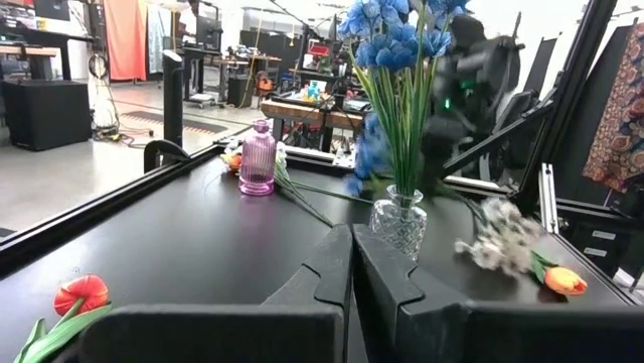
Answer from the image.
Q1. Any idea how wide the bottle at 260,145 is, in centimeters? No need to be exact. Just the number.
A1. 6

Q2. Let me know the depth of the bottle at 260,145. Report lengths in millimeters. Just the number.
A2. 577

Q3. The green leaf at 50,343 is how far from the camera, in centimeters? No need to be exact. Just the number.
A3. 24

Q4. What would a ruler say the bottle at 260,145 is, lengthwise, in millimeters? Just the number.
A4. 136

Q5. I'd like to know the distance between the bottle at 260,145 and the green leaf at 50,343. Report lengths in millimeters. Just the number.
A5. 396

